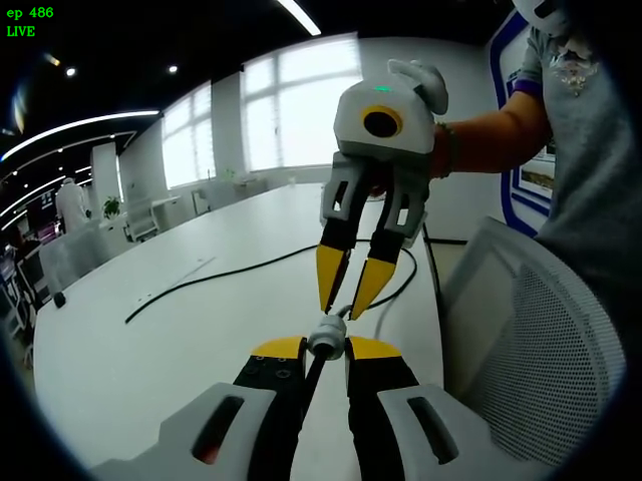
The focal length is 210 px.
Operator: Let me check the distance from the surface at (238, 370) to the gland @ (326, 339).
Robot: 20.0 centimetres
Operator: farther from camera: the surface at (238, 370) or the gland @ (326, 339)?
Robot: The surface at (238, 370)
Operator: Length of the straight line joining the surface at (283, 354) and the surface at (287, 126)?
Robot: 294.7 centimetres
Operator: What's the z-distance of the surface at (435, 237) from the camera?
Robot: 231.8 centimetres
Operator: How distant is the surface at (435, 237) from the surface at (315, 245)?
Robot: 219.7 centimetres
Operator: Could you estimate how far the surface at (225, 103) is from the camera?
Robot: 263.1 centimetres
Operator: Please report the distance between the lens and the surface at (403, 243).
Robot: 14.9 centimetres
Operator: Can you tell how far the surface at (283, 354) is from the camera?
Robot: 8.6 centimetres
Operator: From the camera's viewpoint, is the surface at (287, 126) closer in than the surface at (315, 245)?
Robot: Nope
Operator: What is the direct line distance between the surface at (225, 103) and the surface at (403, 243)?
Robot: 374.5 centimetres
